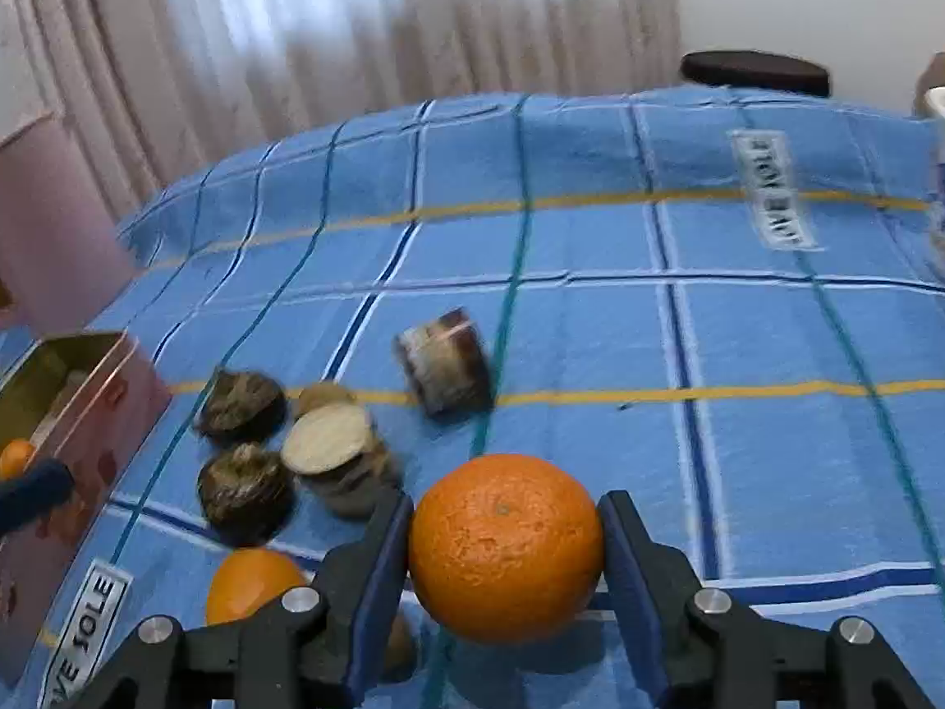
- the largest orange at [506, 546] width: 0.042 m
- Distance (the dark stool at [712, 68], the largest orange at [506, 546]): 1.965 m
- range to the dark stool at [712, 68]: 1.488 m
